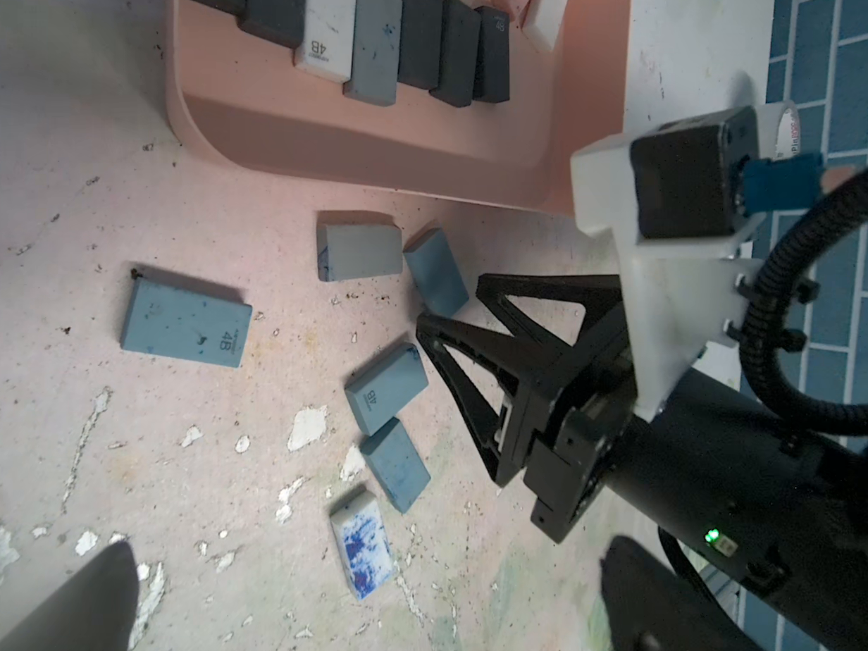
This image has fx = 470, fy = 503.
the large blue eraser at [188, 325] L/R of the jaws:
left
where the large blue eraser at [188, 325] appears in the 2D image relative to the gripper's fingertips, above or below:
above
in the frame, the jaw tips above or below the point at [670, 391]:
below
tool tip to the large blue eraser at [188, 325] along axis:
9.1cm
